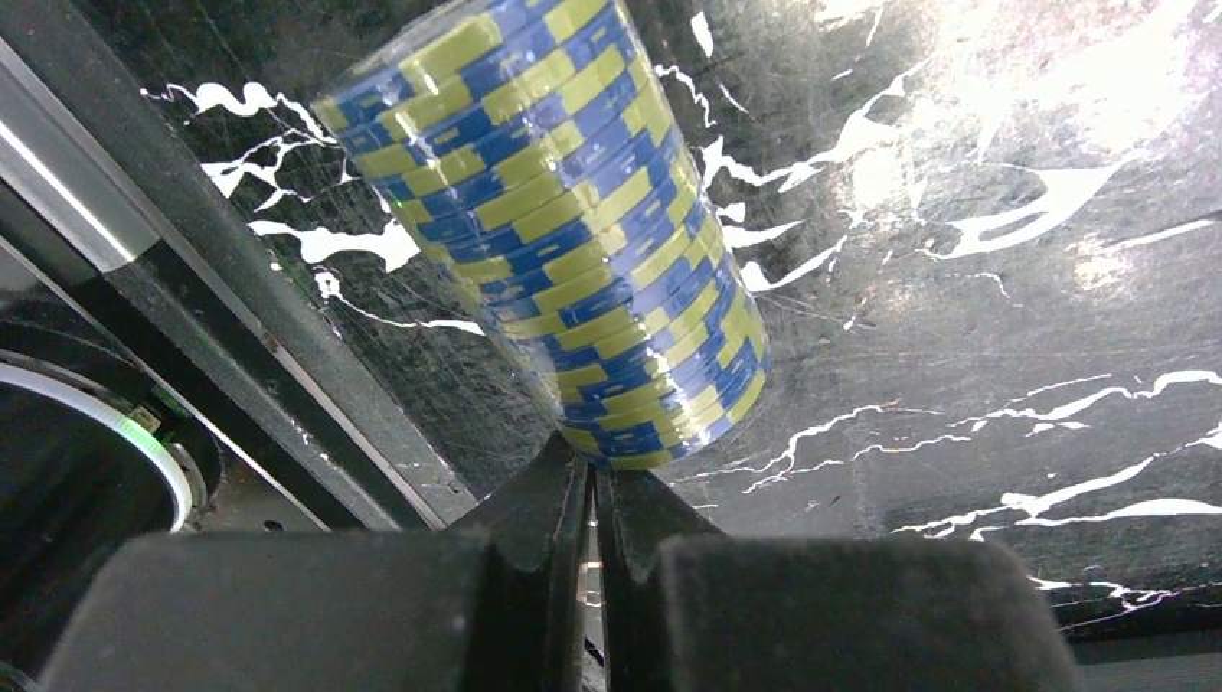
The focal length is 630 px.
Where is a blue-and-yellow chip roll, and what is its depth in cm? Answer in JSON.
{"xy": [562, 216], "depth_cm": 7.0}
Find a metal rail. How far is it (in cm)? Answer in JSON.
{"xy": [216, 289], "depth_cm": 15.0}
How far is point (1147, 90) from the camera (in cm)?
9.3
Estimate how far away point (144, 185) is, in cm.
13.5
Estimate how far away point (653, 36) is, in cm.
9.3
